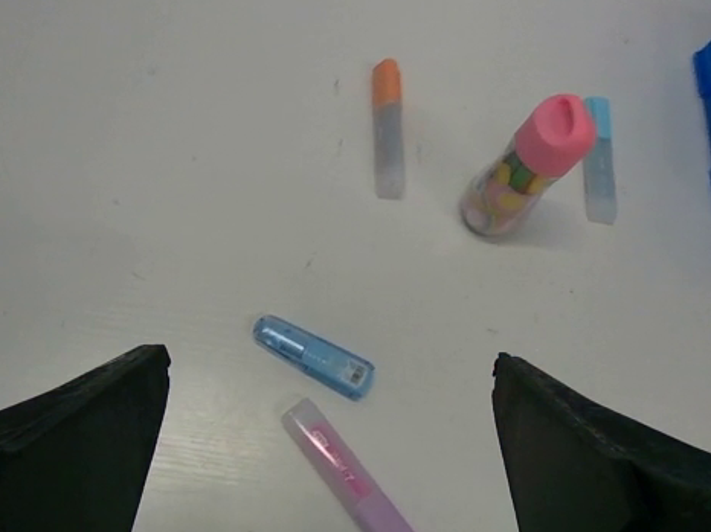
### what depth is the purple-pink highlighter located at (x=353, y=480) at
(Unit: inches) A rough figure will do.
14in

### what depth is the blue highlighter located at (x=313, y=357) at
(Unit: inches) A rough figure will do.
15in

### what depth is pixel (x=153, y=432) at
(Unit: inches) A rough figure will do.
5in

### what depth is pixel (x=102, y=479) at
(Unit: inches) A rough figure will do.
4in

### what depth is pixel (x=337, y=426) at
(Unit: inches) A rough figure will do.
15in

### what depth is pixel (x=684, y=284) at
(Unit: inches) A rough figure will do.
19in

